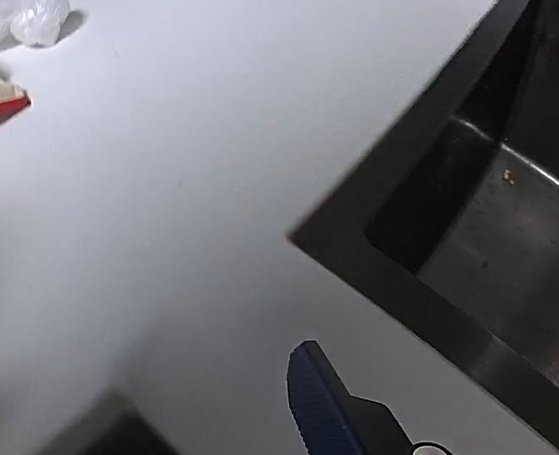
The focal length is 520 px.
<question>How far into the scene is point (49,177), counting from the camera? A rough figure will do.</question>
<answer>Around 0.24 m</answer>
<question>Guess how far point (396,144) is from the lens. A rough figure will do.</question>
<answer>Around 0.26 m</answer>
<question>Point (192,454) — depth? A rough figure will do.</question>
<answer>Around 0.17 m</answer>
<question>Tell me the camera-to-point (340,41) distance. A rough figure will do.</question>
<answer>Around 0.31 m</answer>
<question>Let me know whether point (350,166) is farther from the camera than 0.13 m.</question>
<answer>Yep</answer>
